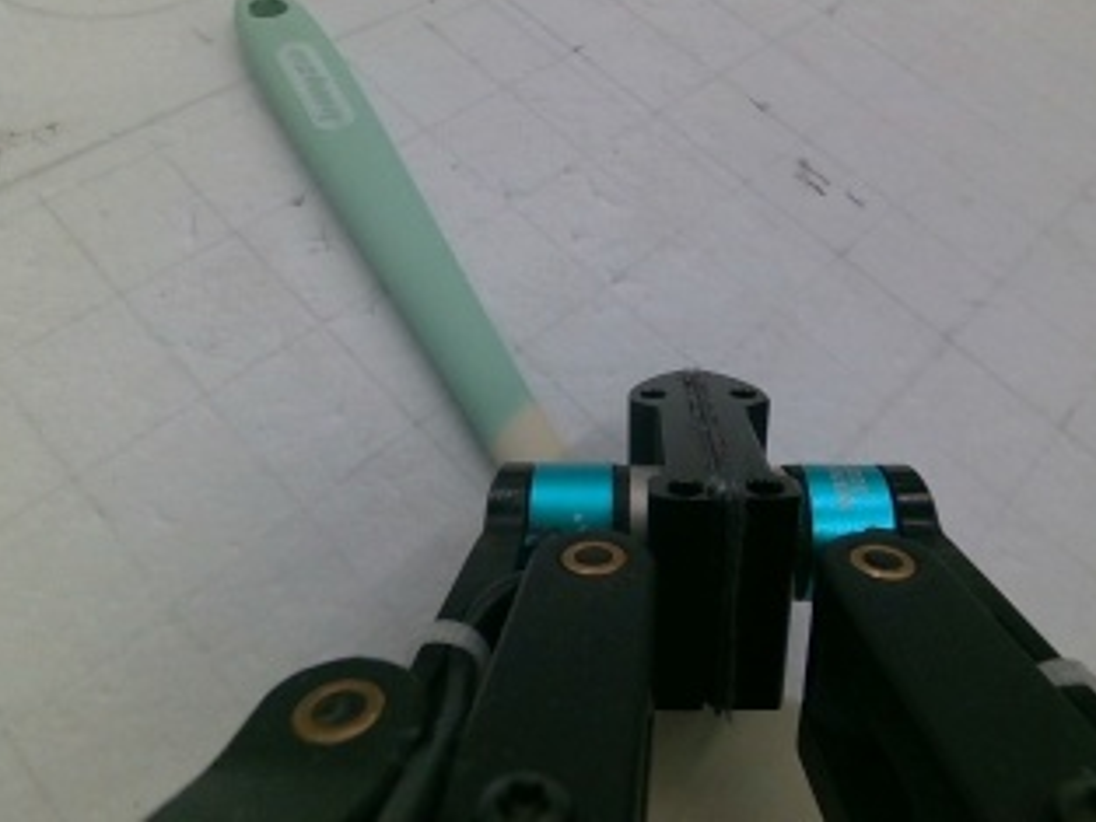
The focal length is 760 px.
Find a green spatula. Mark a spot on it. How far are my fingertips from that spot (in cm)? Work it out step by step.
Where the fingertips would meet: at (681, 452), depth ≈ 11.4 cm
Green spatula: at (386, 229), depth ≈ 12.9 cm
Ahead = object depth − fingertip depth = 12.9 − 11.4 = 1.5 cm
Right of the fingertips ≈ -4.8 cm
Down from the fingertips ≈ -3.7 cm
Total distance = √(ahead² + right² + down²) = √(1.5² + (-4.8)² + (-3.7)²) = 6.2 cm
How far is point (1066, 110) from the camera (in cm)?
17.5
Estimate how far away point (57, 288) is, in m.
0.119
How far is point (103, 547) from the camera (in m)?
0.101
